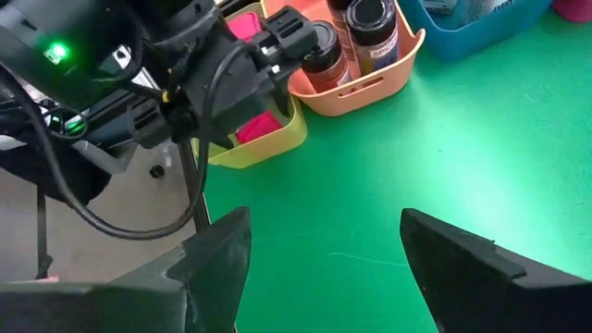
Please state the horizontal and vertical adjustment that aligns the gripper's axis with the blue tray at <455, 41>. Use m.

right: 0.146 m, then up: 0.071 m

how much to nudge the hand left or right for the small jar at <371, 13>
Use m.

right: 0.053 m

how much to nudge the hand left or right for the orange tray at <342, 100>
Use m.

right: 0.035 m

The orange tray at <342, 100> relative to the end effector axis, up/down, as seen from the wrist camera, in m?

up: 0.012 m

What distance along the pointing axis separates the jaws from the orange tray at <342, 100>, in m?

0.230 m

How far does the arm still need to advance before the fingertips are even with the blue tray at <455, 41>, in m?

0.229 m

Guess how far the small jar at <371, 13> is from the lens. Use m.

0.263 m

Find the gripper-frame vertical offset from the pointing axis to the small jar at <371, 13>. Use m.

up: 0.092 m

